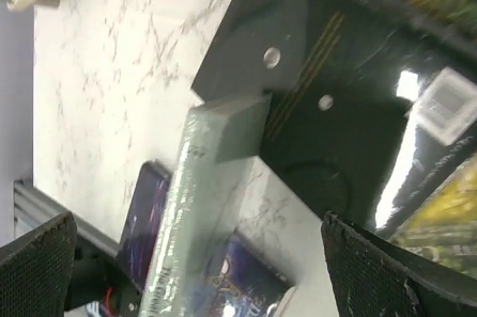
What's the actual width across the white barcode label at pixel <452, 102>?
3.2 cm

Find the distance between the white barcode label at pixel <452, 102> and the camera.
24.3 cm

